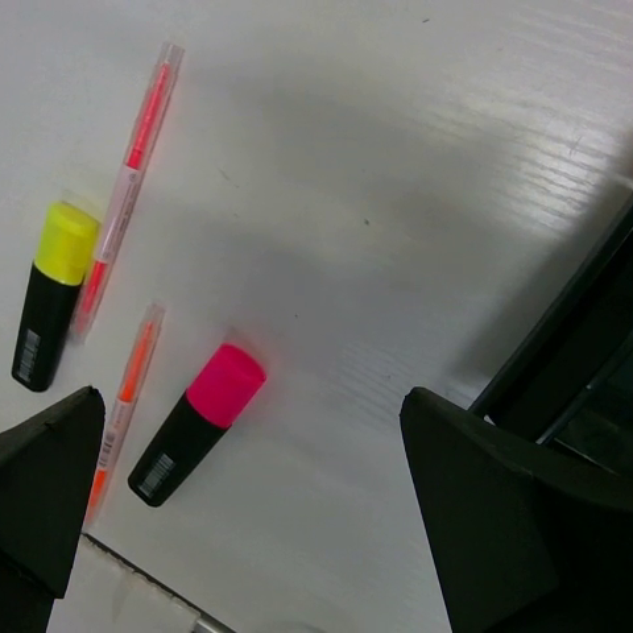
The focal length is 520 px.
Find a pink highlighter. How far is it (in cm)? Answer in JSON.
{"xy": [232, 376], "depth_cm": 23.2}
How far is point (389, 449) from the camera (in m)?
0.228
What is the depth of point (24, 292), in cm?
28.1
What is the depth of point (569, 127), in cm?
17.4
